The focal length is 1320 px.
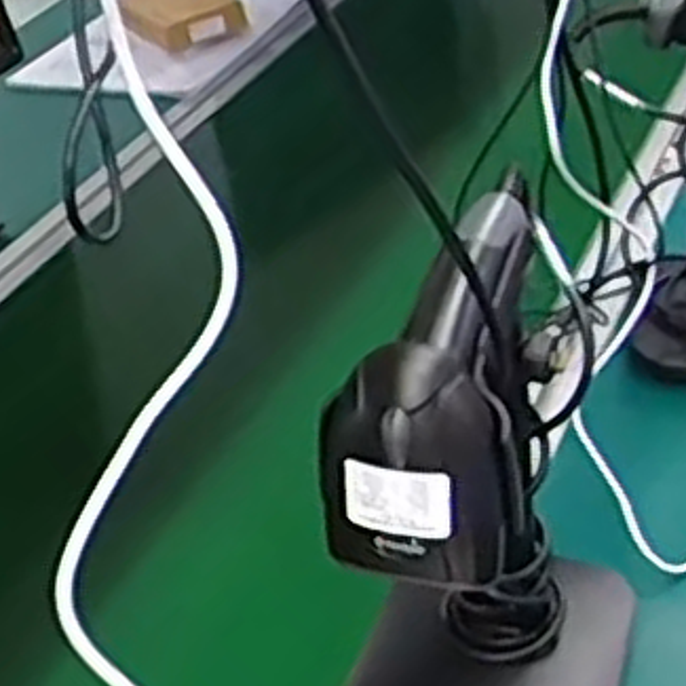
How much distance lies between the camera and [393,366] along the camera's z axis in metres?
0.464

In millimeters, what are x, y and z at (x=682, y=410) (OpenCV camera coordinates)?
(200, 40, 771)

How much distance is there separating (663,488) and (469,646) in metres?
0.162

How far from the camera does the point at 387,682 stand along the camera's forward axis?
594mm

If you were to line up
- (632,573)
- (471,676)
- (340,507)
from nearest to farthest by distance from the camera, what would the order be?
(340,507) → (471,676) → (632,573)

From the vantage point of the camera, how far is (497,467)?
470 millimetres

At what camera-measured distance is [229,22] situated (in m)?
1.394

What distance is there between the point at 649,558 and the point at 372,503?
259 millimetres

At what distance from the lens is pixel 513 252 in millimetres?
524

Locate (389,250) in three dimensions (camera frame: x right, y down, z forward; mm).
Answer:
(54, -105, 1508)

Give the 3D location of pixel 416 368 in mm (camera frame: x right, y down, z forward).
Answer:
(26, 9, 459)

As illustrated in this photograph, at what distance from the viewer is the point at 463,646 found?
2.036 feet

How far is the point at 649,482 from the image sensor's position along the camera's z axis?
28.25 inches

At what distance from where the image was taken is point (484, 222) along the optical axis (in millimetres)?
529

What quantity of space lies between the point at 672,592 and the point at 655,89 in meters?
0.285

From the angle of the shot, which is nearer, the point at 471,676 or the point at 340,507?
the point at 340,507

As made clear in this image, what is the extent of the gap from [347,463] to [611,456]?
0.976ft

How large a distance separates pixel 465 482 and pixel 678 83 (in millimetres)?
381

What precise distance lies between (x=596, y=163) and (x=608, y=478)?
183mm

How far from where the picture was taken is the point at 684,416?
0.767 m

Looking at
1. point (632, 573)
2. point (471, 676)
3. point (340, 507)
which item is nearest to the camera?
point (340, 507)
